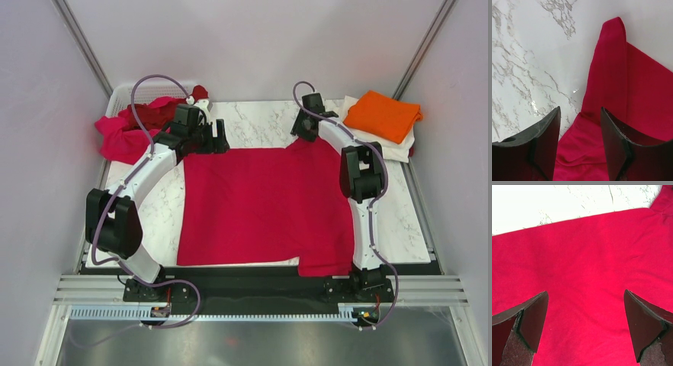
The actual distance between the red cloth at [588, 260] and pixel [582, 346] is close to 7 inches.
The red cloth at [588, 260] is farther from the camera than pixel [524, 337] by 9 inches.
For pixel [513, 273] versus pixel [582, 346], closer to the camera is pixel [513, 273].
The camera's distance to pixel [630, 349] comes out to 14 inches.
The picture puts pixel [565, 308] at a depth of 12 inches.
The z-distance from the camera to pixel [596, 208] is 12 inches.
In the real scene, pixel [564, 218] and pixel [524, 337] are separated by 10 inches, point to point.
